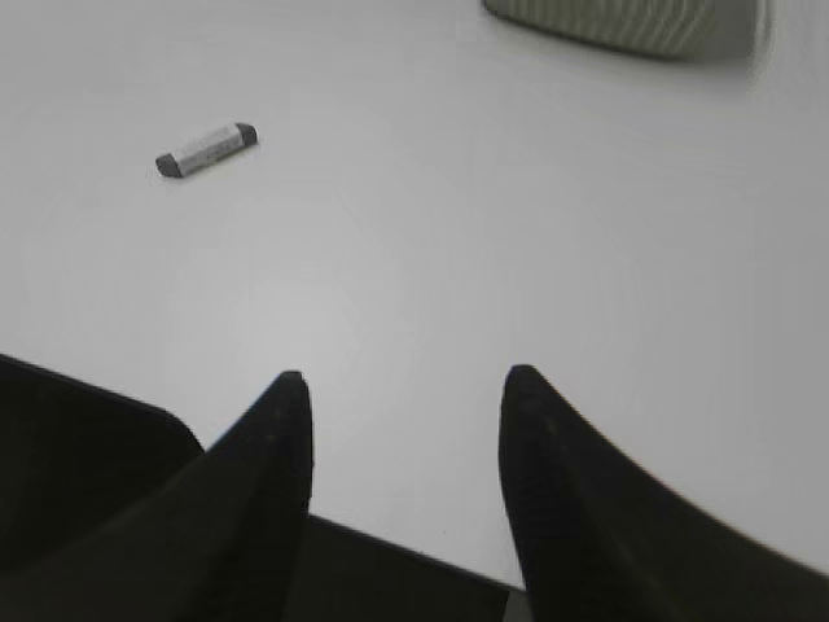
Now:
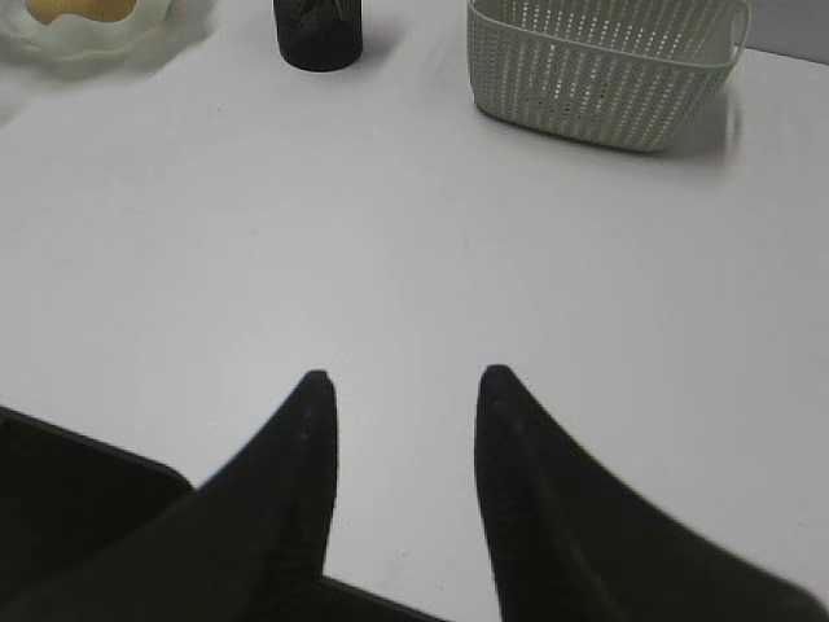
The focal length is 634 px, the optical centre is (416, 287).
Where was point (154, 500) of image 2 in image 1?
[153, 439]
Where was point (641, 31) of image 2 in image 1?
out of view
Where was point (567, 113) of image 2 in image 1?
[583, 13]
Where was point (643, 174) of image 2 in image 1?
[663, 82]
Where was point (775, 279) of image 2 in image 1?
[798, 200]
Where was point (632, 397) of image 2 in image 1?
[642, 329]
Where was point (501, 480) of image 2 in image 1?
on the gripper
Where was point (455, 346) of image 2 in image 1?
[458, 277]
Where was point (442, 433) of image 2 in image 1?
[444, 369]
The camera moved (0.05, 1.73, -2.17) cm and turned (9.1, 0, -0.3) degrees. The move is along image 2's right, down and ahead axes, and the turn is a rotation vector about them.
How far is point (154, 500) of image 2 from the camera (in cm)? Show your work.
In image 1: (153, 439)
Lens distortion: small
Corrected for the turn = (153, 439) rotated by (-9.1, 0, 0.3) degrees = (138, 549)
Shift in y = 549 − 500 = 49 px
Pixels from centre = 549 − 287 = 262 px
Depth = (focal length × move down − pixels from centre × move ahead) ÷ shift = (634 × 1.73 − 262 × (-2.17)) ÷ 49 = (1096.82 − (-568.54)) ÷ 49 = 1665.36 ÷ 49 = 34.0 cm
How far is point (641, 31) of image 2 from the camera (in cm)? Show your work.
In image 1: out of view, so can't triangulate
Depth by eye ≈ 56.6 cm
